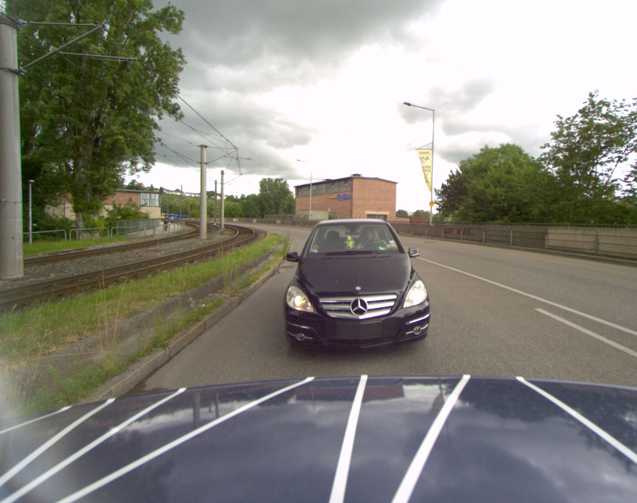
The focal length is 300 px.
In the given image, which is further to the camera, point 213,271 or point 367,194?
point 367,194

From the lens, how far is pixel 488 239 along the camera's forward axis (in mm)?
14722

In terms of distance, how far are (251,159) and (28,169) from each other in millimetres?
14692

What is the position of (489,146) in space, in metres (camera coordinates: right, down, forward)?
(22.77, -13.95, 36.06)

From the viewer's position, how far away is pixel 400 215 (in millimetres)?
58627

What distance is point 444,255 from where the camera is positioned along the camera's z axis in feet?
40.9

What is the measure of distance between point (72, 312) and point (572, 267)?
1201 cm

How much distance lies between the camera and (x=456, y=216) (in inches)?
1037

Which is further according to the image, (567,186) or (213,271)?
(567,186)

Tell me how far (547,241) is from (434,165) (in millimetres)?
13670

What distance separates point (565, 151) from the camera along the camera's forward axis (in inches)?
596

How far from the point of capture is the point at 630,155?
1282 cm

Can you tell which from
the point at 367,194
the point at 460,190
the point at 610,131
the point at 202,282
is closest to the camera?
the point at 202,282

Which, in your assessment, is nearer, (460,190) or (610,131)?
(610,131)

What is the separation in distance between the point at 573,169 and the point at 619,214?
11.6 ft

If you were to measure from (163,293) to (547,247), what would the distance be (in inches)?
507

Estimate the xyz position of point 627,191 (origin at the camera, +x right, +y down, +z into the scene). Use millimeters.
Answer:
(18083, -3405, 14835)

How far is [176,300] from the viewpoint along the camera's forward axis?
579 centimetres

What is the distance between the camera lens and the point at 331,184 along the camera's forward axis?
5919cm

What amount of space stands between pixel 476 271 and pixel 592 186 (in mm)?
15796

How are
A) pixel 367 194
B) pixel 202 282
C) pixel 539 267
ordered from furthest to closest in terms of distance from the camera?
pixel 367 194 > pixel 539 267 > pixel 202 282

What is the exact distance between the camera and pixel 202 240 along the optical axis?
21699 mm

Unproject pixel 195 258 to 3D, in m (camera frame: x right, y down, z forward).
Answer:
(-5.30, 0.21, 14.74)
